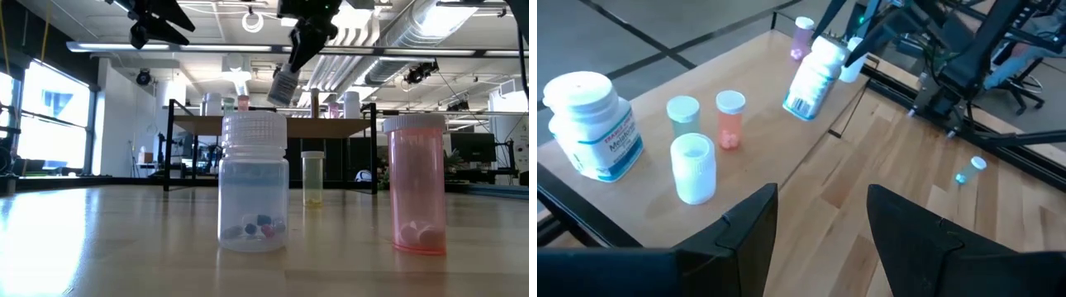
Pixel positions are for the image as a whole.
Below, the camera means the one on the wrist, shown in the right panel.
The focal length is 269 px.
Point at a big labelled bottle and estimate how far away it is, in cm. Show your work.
Position in the image: (590, 124)
Edge pixels: (562, 75), (626, 172)
Apparent size = sqrt((626 - 562)^2 + (172 - 75)^2) = 116 px
Real size: about 8.9 cm
Depth = focal length * real size / apparent size = 269 * 8.9 / 116 = 20.6 cm
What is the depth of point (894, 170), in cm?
52.9
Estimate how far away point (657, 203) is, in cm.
22.9
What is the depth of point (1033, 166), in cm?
61.0
